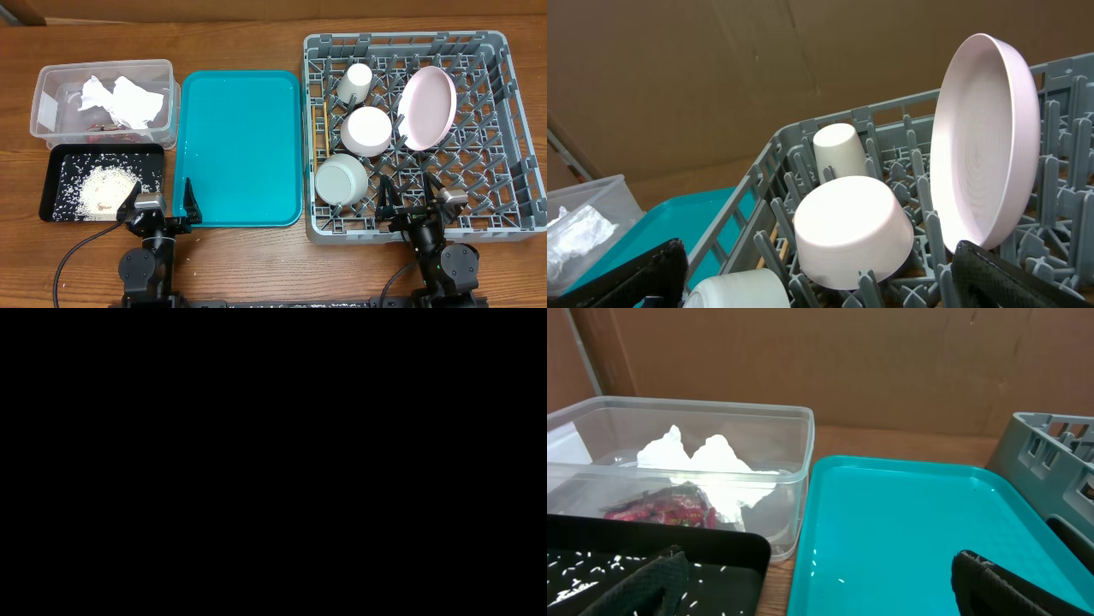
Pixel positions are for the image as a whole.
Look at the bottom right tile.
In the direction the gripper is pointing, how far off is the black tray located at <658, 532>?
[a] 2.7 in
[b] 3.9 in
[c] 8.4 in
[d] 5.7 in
d
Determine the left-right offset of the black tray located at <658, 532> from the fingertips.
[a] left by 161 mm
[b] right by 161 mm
a
